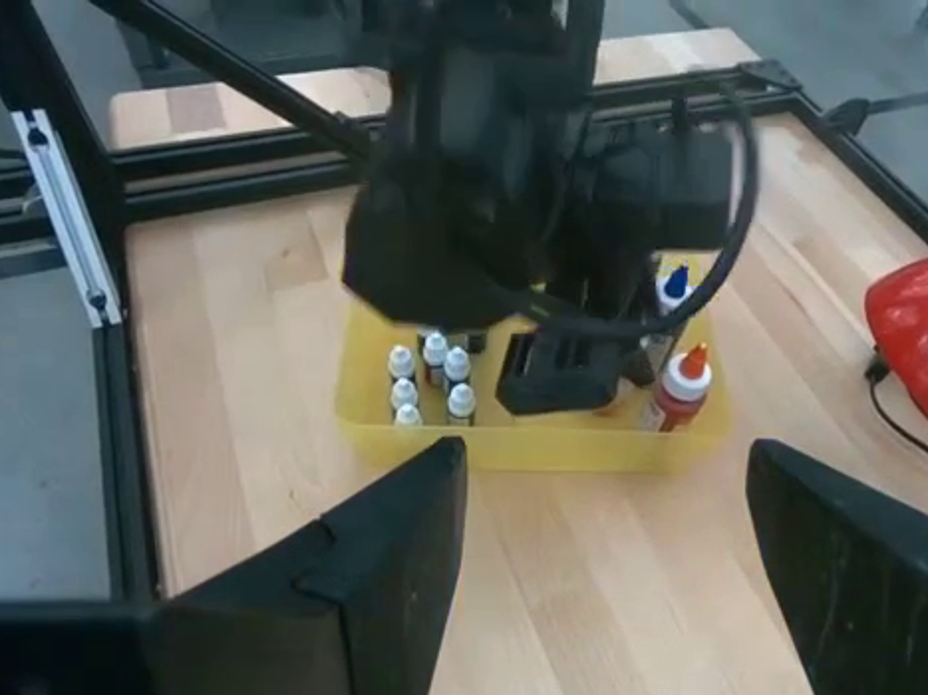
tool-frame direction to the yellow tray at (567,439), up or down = down
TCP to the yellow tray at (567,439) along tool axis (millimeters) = 281
